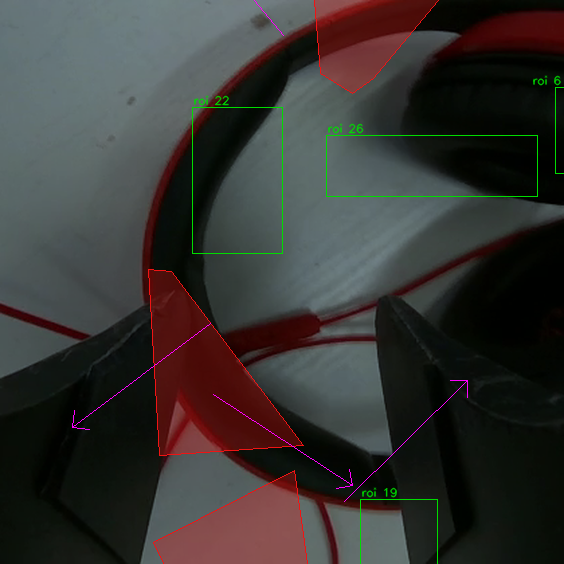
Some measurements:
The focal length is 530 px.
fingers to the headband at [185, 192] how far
4.6 cm
